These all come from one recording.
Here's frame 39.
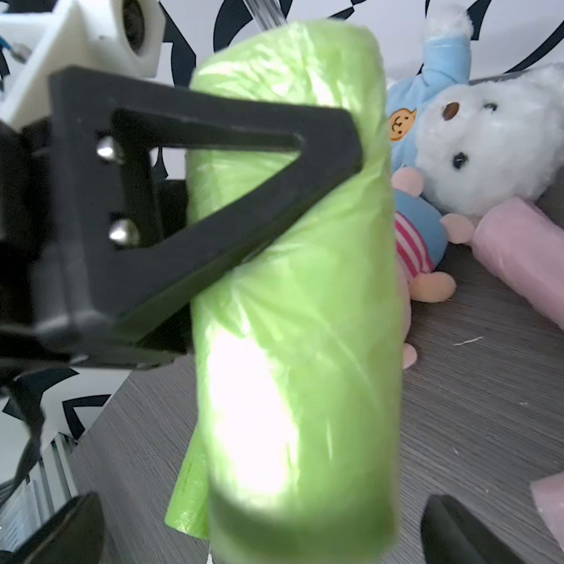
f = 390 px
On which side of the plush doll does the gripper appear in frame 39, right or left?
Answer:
Left.
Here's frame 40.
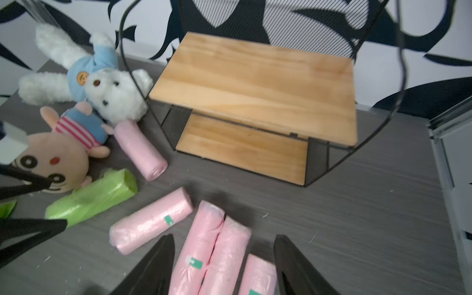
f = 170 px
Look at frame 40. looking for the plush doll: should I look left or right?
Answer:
Left.
